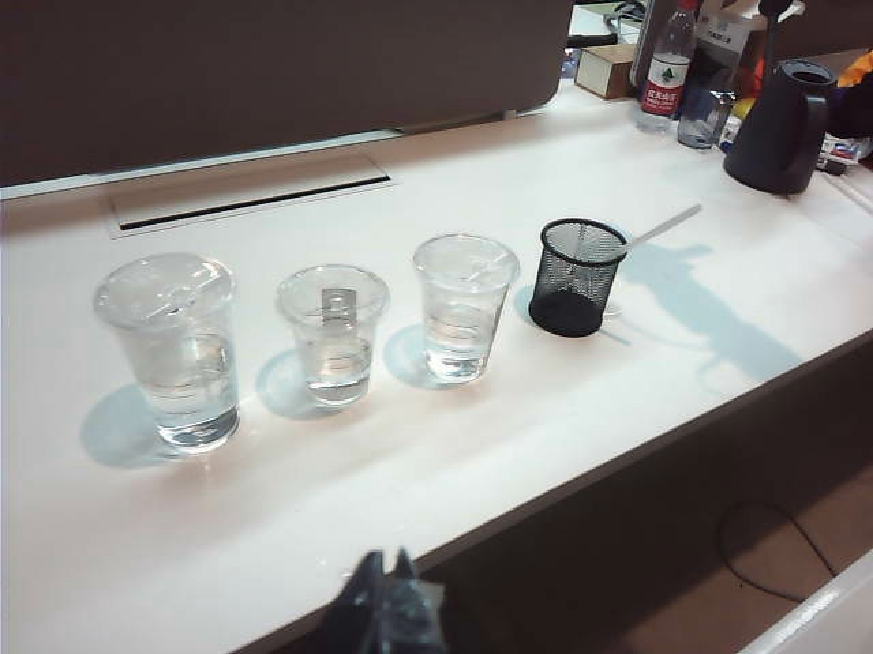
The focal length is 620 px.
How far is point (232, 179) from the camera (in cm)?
90.3
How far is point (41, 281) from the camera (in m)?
0.686
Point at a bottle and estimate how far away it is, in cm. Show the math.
Pixel: (674, 47)
Endpoints: (652, 60), (686, 70)
Size in pixels = √((686 - 652)² + (70 - 60)²) = 35 px
True size ≈ 6.1 cm
Distance from the camera = focal length × true size / size in pixels = 620 × 6.1 / 35 = 108.1 cm
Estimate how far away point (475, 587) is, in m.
1.253
